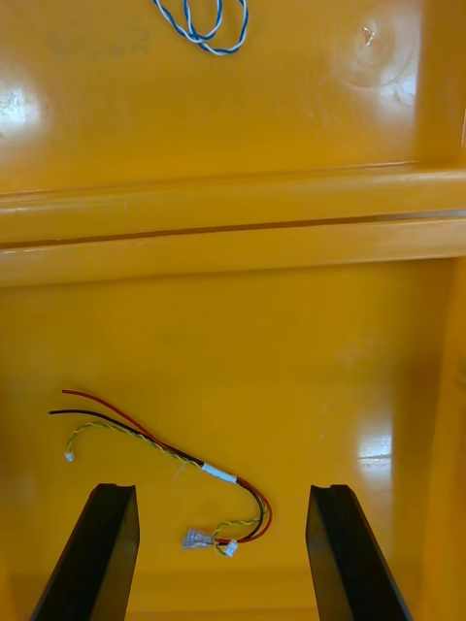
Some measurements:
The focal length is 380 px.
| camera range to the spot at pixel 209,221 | 14 centimetres. |
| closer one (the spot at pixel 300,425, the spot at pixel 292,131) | The spot at pixel 292,131. |
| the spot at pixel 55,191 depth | 20 centimetres. |
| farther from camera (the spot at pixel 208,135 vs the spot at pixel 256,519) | The spot at pixel 256,519. |
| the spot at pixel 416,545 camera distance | 27 centimetres. |
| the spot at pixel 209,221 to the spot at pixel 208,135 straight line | 7 centimetres. |
